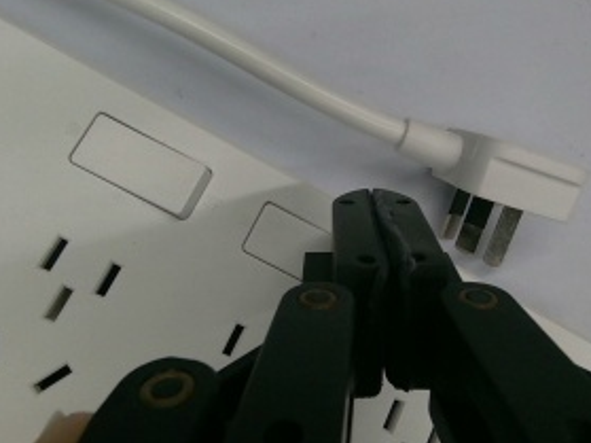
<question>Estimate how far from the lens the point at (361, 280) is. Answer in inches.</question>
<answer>approximately 3.0 inches</answer>
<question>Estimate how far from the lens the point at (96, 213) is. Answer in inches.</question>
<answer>approximately 4.3 inches</answer>
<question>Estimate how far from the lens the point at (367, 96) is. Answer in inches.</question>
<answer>approximately 5.8 inches</answer>
